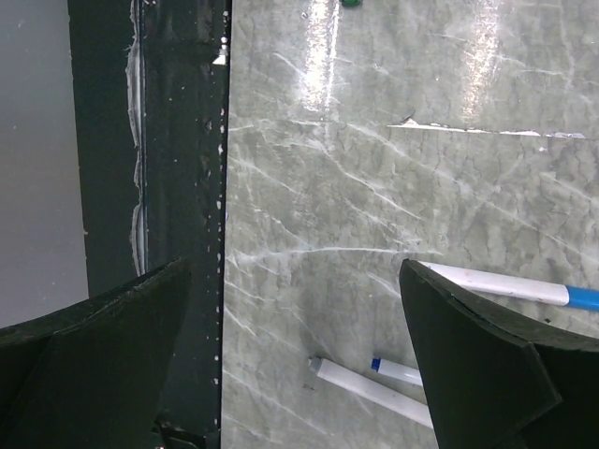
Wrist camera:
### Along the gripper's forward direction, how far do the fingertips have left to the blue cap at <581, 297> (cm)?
2.1 cm

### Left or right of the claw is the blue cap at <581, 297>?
Right

